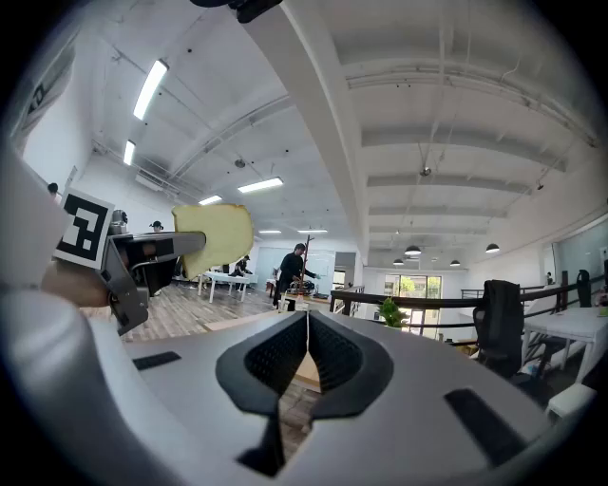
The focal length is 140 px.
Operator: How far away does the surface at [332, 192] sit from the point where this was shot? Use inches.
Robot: 171.2 inches
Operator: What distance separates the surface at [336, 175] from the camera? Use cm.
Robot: 138.5 centimetres
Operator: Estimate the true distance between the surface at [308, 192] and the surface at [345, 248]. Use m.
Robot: 3.167 metres
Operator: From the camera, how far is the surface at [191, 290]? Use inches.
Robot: 148.0 inches
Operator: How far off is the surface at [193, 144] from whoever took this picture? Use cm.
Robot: 242.3 centimetres
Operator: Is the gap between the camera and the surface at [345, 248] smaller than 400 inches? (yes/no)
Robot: yes
